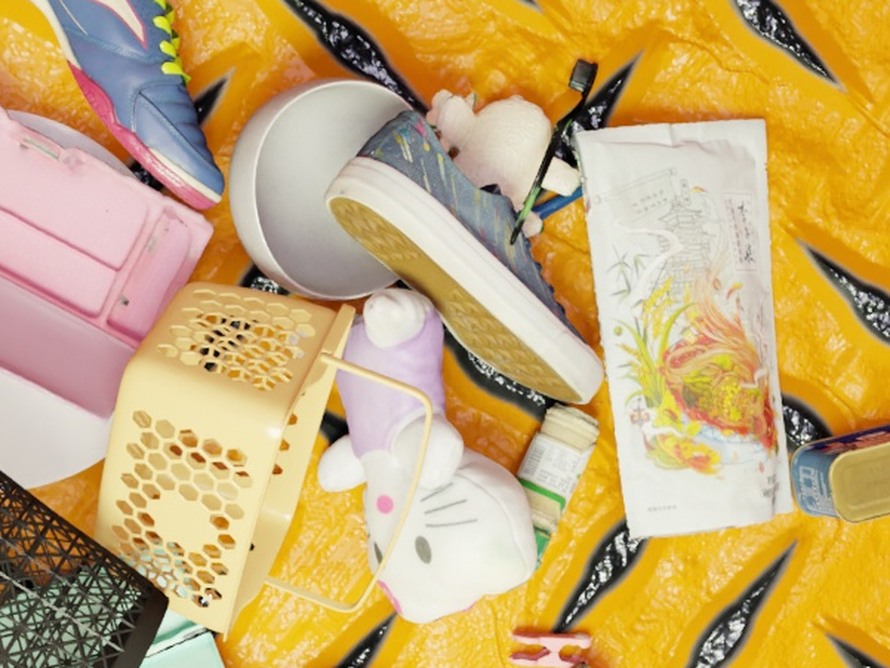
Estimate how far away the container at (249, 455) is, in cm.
78.5
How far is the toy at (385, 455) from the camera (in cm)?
84.9
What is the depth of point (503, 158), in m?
0.845
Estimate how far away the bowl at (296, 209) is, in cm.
83.7
